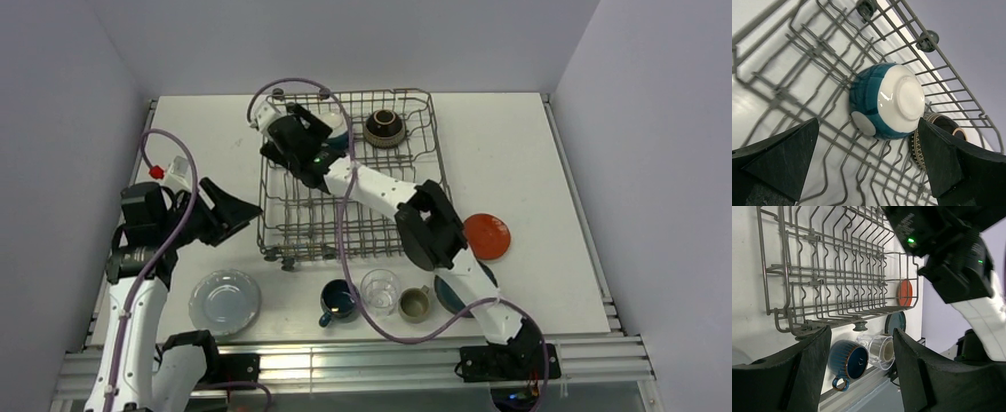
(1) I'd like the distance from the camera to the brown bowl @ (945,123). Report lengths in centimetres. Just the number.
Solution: 29.5
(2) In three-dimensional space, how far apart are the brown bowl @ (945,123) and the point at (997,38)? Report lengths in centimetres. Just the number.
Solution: 16.2
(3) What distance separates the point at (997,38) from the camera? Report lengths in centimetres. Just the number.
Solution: 27.6
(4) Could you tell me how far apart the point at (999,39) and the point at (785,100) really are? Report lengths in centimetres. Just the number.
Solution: 33.4
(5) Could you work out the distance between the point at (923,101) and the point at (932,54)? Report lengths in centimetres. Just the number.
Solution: 16.4
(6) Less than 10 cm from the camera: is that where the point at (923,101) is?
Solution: no
